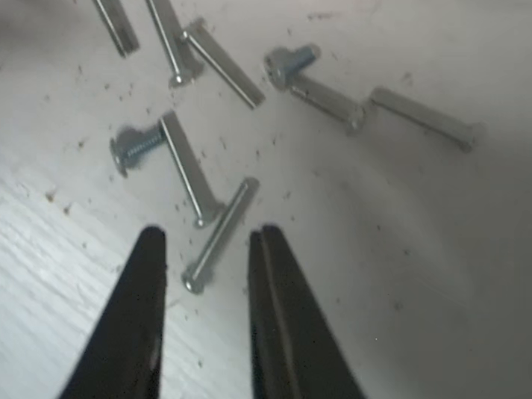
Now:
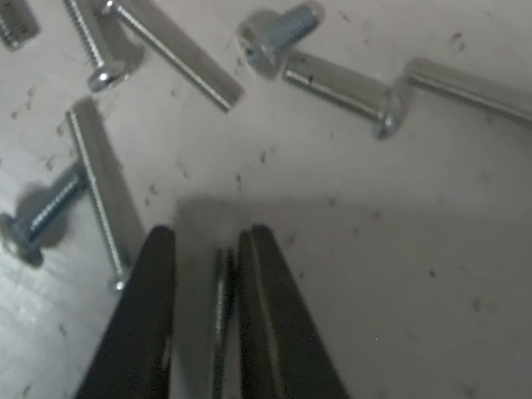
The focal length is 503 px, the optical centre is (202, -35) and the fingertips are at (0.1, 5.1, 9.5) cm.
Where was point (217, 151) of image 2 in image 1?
[245, 134]
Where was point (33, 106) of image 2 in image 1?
[133, 94]
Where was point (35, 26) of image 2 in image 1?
[137, 44]
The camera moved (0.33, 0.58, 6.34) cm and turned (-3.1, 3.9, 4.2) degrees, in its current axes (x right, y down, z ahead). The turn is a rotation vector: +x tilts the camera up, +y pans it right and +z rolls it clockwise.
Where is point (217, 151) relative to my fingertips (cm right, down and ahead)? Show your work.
Match in image 1: (245, 134)
Lens distortion: small, but non-square pixels can throw off triangulation
Depth ~ 10.3 cm
Right of the camera ~ 0.3 cm
Down from the camera ~ 3.5 cm
Offset = (right, down, depth) - fingertips = (0.3, 3.5, 10.3) - (0.1, 5.1, 9.5) = (0.2, -1.6, 0.8) cm
Between the fingers? maybe
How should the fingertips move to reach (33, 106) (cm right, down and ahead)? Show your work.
Match in image 1: (133, 94)
Lens distortion: small
Without the rotation = (133, 94) rotated by (3.1, -3.9, -4.2) degrees = (108, 73)
Disparity in x = 108 - 33 = 75 px
Pixels from centre = 108 - 202 = -94 px
Depth = (focal length * move right - pixels from centre * move ahead) / disparity = (503 * 0.33 - (-94) * 6.34) / 75 = (165.99 - (-595.96)) / 75 = 761.95 / 75 = 10.2 cm
Right of the camera ~ -3.4 cm
Down from the camera ~ 2.7 cm
Offset = (right, down, depth) - fingertips = (-3.4, 2.7, 10.2) - (0.1, 5.1, 9.5) = (-3.5, -2.4, 0.7) cm
Between the fingers? no
